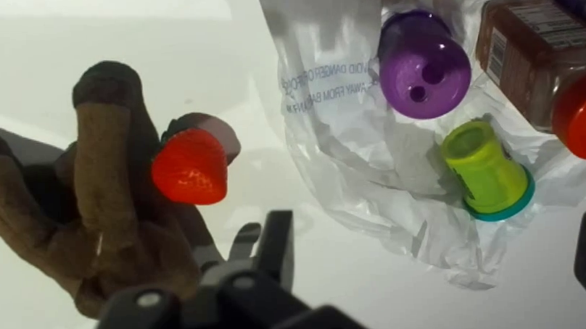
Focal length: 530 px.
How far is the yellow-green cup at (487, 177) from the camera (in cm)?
35.3
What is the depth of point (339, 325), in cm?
9.4
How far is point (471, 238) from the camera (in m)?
0.350
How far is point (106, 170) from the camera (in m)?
0.273
